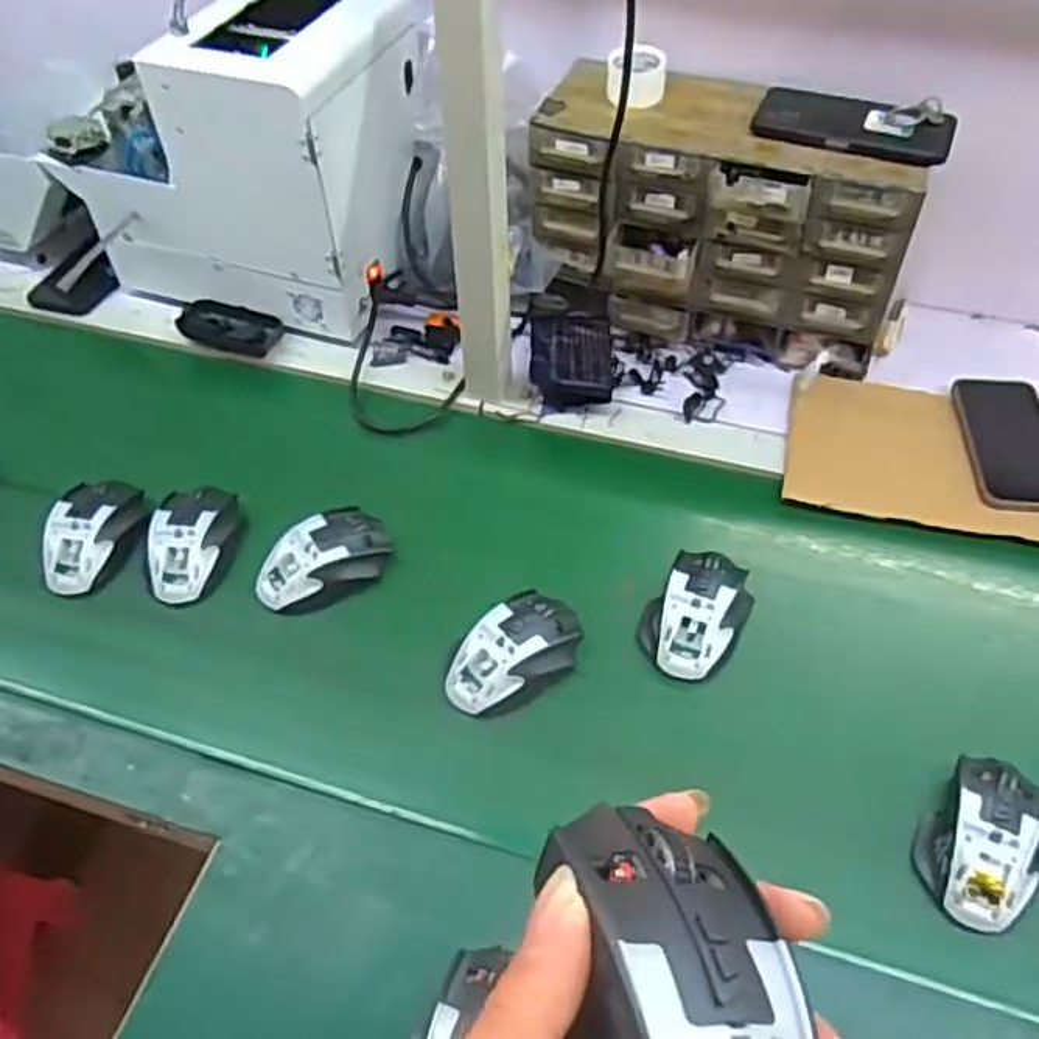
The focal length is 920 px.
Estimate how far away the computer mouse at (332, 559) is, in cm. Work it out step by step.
Opposite edges: (254, 592), (385, 527)
Actual span ≈ 12.3 cm
Apparent span = √((385 − 254)² + (592 − 527)²) = 146 px
Depth = focal length × actual span / apparent span = 920 × 12.3 / 146 = 77.5 cm
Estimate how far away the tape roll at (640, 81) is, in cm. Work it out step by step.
Opposite edges: (636, 44), (636, 110)
Actual span ≈ 6.0 cm
Apparent span = 110 − 44 = 66 px
Depth = focal length × actual span / apparent span = 920 × 6.0 / 66 = 83.6 cm
